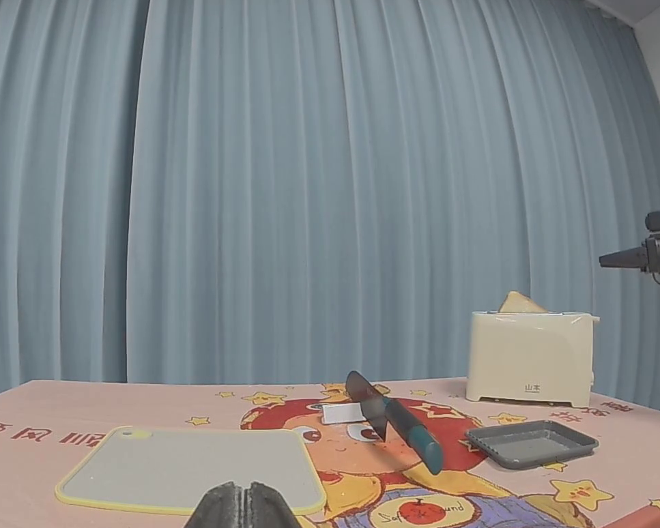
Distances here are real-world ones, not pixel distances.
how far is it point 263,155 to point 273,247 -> about 34 centimeters
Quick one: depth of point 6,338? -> about 96 centimeters
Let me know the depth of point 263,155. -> about 127 centimeters
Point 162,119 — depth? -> about 118 centimeters
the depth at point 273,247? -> about 124 centimeters
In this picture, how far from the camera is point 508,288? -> about 147 centimeters
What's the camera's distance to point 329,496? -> about 29 centimeters
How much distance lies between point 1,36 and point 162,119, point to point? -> about 99 centimeters
